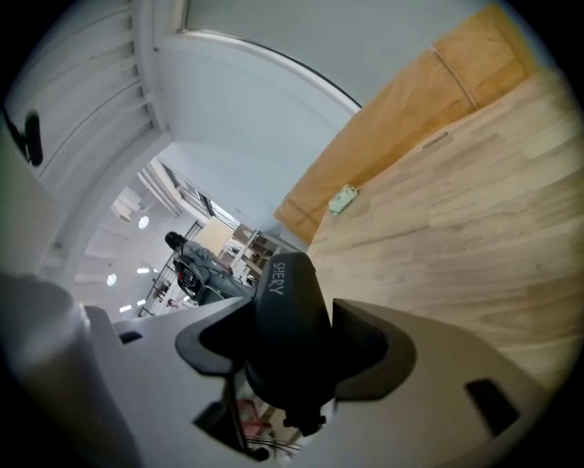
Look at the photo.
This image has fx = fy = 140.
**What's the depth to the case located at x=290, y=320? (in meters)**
0.081 meters

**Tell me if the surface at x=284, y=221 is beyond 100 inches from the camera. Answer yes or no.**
No

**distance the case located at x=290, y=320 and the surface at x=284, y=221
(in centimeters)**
136.1 centimeters

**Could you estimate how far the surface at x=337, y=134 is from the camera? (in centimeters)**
56.2 centimeters

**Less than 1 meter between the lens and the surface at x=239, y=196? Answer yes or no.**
No

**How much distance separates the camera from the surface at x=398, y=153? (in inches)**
18.2 inches

